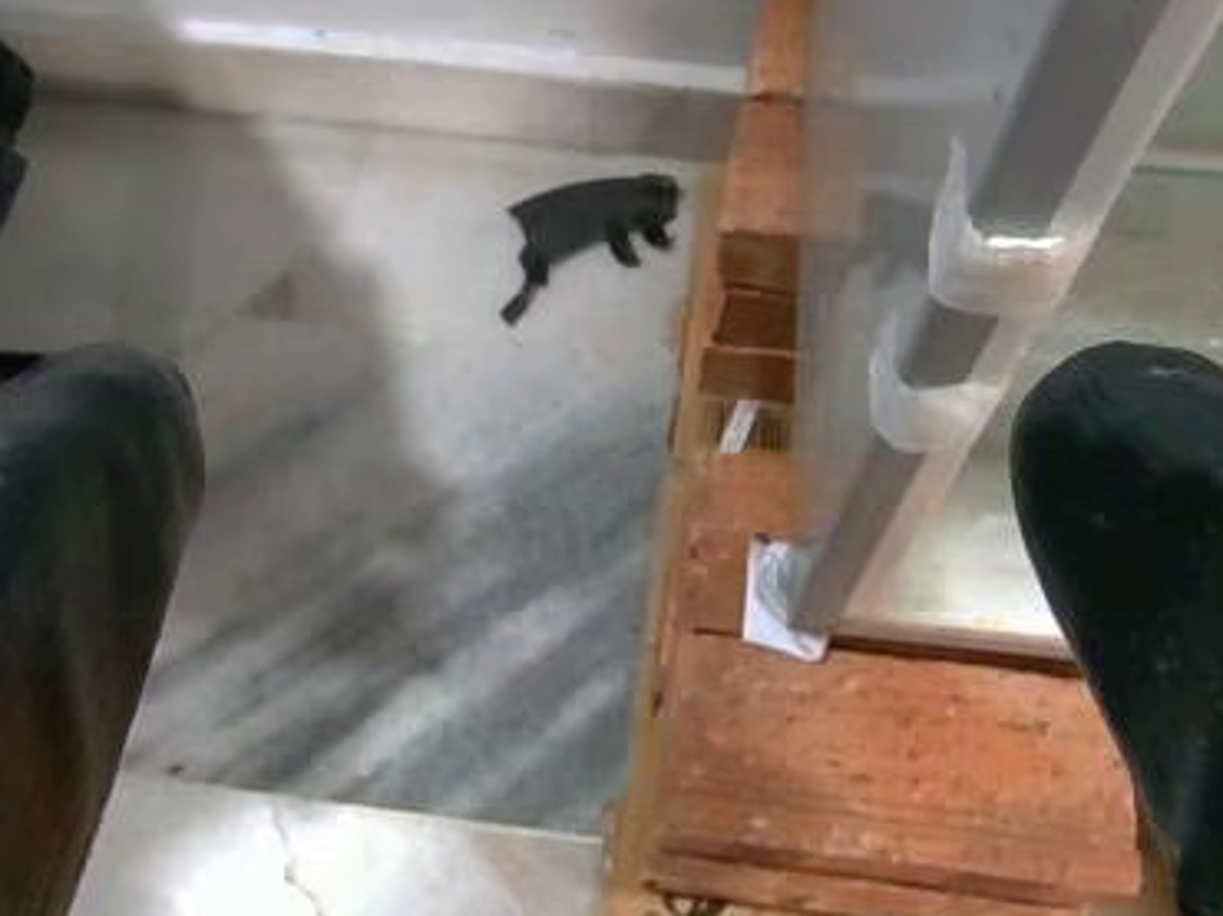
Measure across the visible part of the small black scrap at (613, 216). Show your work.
True span ≈ 12.8 cm
Edge pixels: (520, 261), (679, 186)
Span in the image = sqrt((679 - 520)^2 + (261 - 186)^2) = 176 px
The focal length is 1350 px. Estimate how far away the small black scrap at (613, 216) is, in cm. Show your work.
Distance from the camera = focal length * true span / span in the image = 1350 * 12.8 / 176 = 98.2 cm
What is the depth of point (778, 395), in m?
0.841
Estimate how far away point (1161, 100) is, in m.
0.276
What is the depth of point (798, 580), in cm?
59.2
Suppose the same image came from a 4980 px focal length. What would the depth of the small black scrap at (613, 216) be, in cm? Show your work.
Distance from the camera = focal length * true span / span in the image = 4980 * 12.8 / 176 = 362.2 cm
